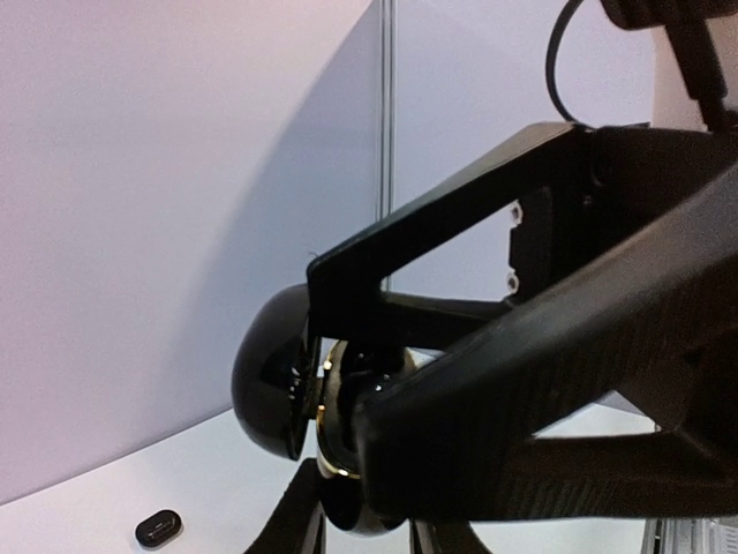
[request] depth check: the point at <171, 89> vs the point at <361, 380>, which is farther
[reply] the point at <171, 89>
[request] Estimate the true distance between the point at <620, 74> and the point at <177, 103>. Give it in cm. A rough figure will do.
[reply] ~79 cm
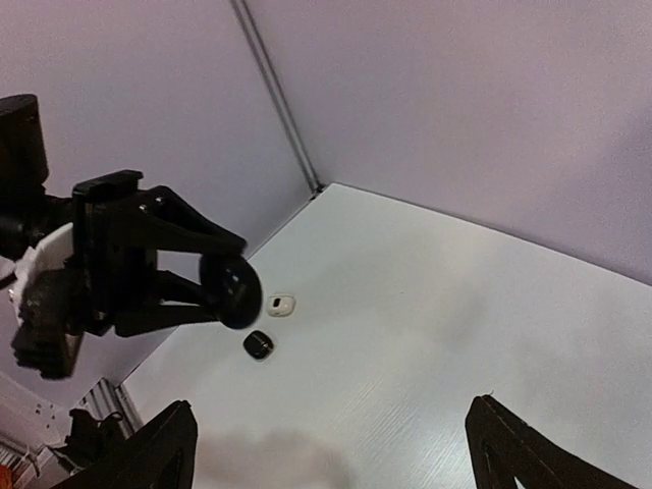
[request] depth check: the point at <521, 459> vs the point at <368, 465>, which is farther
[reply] the point at <368, 465>
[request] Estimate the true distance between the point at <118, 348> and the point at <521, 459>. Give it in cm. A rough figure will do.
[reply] ~81 cm
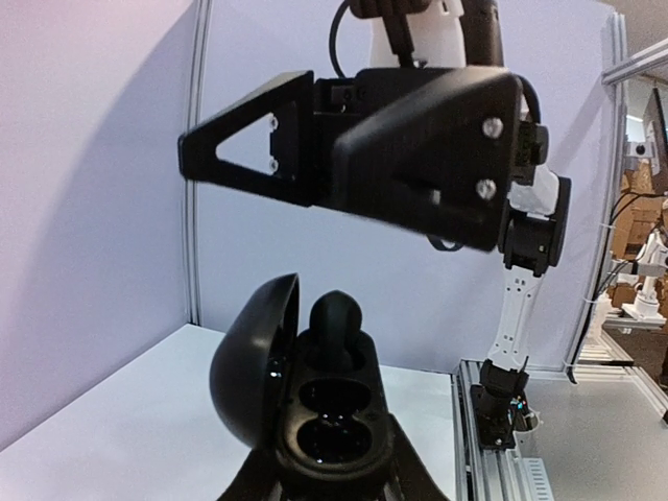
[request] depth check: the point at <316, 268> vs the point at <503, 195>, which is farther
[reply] the point at <316, 268>
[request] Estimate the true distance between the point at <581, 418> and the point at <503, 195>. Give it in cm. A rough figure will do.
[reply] ~76 cm
